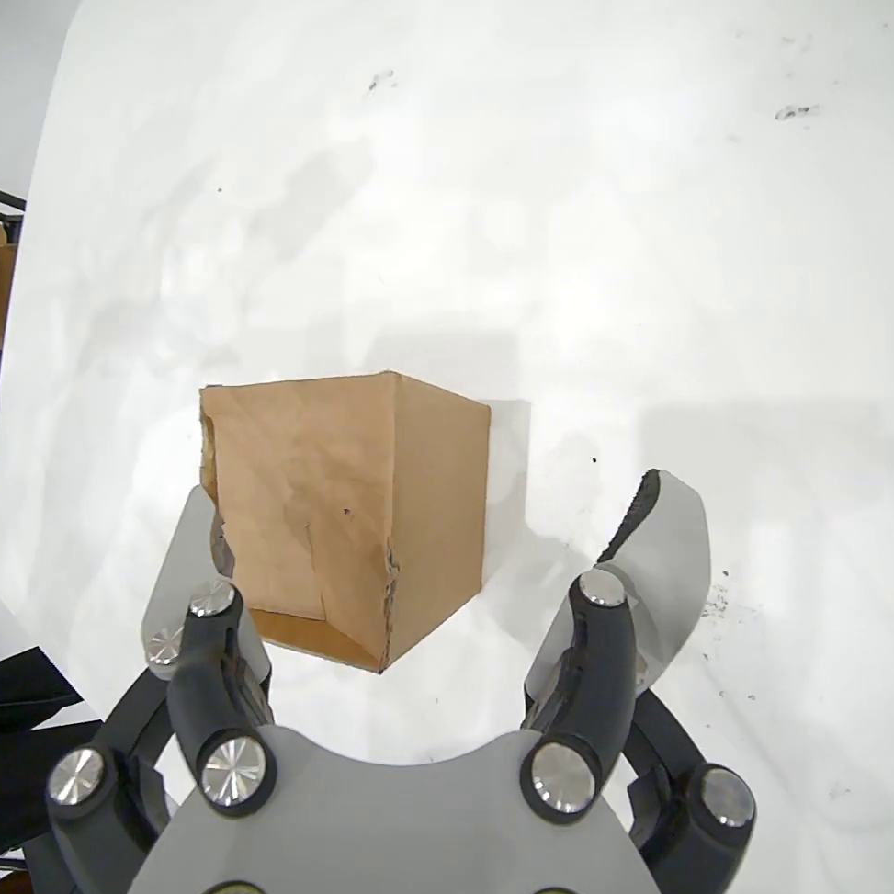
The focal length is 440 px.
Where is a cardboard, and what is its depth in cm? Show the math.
Location: (346, 490)
Edge pixels: (345, 377), (348, 663)
Size in pixels = sqrt((348 - 345)^2 + (663 - 377)^2) = 286 px
True size ≈ 7.9 cm
Depth = focal length * true size / size in pixels = 440 * 7.9 / 286 = 12.2 cm
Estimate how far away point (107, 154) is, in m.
0.32
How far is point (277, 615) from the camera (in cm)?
14.3
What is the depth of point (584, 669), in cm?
6.7
